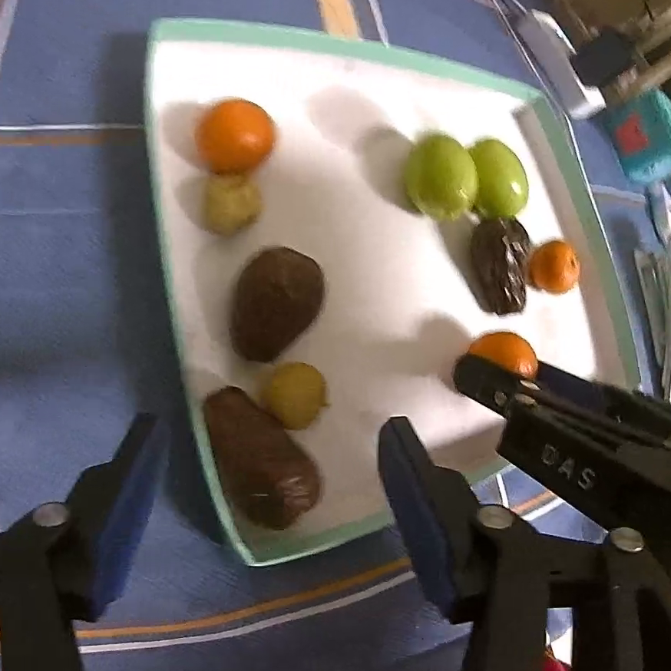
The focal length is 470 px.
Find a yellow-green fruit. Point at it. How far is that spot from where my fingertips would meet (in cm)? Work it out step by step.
Where the fingertips would meet: at (265, 421), depth ≈ 13.1 cm
Yellow-green fruit: at (296, 394), depth ≈ 16.4 cm
Ahead = object depth - fingertip depth = 16.4 - 13.1 = 3.3 cm
Right of the fingertips ≈ 1.1 cm
Down from the fingertips ≈ -0.1 cm
Straight-line distance = √(ahead² + right² + down²) = √(3.3² + 1.1² + (-0.1)²) = 3.5 cm
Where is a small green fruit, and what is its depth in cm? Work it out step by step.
Location: (230, 204)
Opposite edges: (201, 206), (262, 206)
Size in the image = 262 - 201 = 61 px
Actual size ≈ 2.4 cm
Distance from the camera = focal length · actual size / size in the image = 470 · 2.4 / 61 = 18.5 cm
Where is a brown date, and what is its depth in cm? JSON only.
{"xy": [259, 468], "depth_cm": 14.6}
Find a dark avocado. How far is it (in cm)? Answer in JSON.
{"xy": [276, 302], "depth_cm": 16.4}
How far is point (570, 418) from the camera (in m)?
0.123
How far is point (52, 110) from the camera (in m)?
0.183
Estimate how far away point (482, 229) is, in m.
0.221
